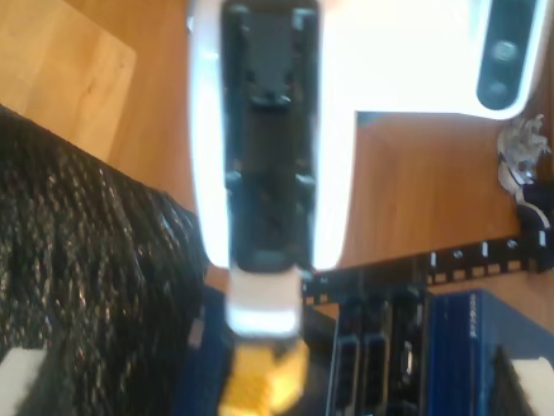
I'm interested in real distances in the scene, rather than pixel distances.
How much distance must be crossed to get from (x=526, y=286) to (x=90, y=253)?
7.377 feet

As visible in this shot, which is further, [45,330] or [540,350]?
[540,350]

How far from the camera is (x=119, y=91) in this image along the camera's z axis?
2.446 feet

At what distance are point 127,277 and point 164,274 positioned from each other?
37 millimetres

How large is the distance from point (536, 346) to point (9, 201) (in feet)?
1.33

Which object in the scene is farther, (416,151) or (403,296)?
(416,151)

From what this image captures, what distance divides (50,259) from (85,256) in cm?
2.8

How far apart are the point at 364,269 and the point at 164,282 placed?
0.16m

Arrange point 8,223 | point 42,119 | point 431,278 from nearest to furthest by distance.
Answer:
point 8,223, point 431,278, point 42,119

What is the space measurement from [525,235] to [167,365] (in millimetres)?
288

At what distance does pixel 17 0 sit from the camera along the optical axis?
678mm

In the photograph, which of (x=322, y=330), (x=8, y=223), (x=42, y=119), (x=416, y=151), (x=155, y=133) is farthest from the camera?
(x=416, y=151)

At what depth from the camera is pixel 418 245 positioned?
93.94 inches

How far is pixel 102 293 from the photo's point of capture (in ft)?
1.88

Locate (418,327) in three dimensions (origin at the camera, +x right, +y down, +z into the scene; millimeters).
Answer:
(105, 89, 576)

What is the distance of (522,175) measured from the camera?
288.5cm

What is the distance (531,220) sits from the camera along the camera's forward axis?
289.4 cm

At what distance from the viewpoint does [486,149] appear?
2.84m

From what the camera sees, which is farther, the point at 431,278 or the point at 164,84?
the point at 164,84

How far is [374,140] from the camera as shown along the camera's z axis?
7.626ft

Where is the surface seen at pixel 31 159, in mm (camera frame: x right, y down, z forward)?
(-172, -34, 545)

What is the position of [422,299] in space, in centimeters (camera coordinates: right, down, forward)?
(11.0, 6.9, 58.4)

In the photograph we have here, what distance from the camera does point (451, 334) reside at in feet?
1.84
